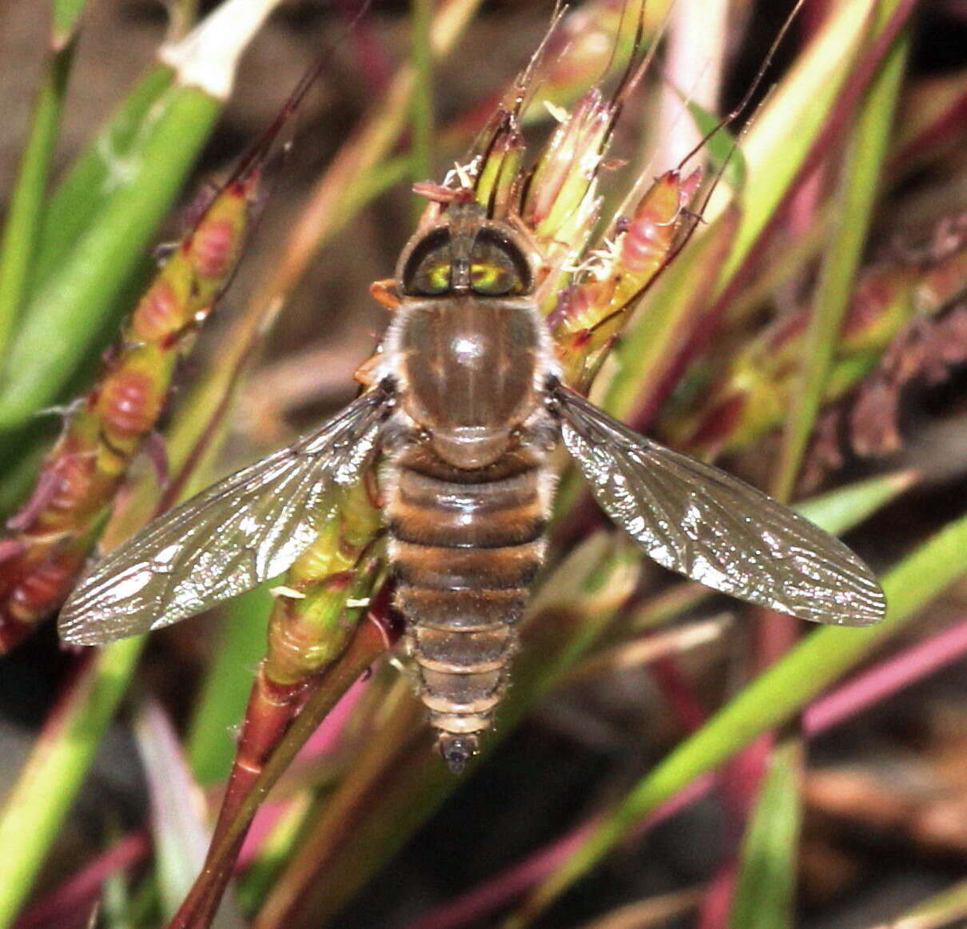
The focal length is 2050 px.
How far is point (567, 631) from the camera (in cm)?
6.2
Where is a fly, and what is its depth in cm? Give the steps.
Pixel: (466, 492)
Edges: (83, 580), (843, 545)
Size in pixels = √((843 - 83)² + (580 - 545)²) = 761 px
True size ≈ 2.0 cm
Depth = focal length · true size / size in pixels = 2050 · 2.0 / 761 = 5.4 cm
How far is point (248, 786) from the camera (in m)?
0.045
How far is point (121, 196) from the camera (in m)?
0.063
